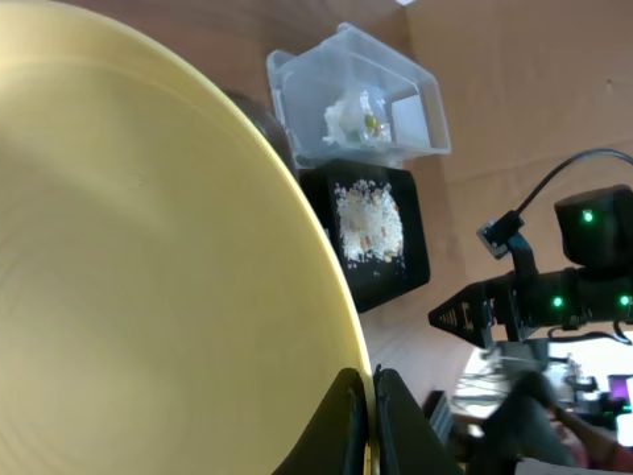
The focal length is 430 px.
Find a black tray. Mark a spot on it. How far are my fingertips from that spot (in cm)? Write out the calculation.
Where the fingertips would meet: pixel (359, 390), depth ≈ 9.5 cm
Black tray: pixel (381, 281), depth ≈ 64.4 cm
Forward = object depth − fingertip depth = 64.4 − 9.5 = 54.9 cm
Right of the fingertips ≈ 2.8 cm
Down from the fingertips ≈ 3.1 cm
Total distance = √(forward² + right² + down²) = √(54.9² + 2.8² + 3.1²) = 55.1 cm
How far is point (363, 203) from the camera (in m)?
0.62
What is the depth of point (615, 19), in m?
0.81
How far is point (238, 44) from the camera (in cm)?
45.5
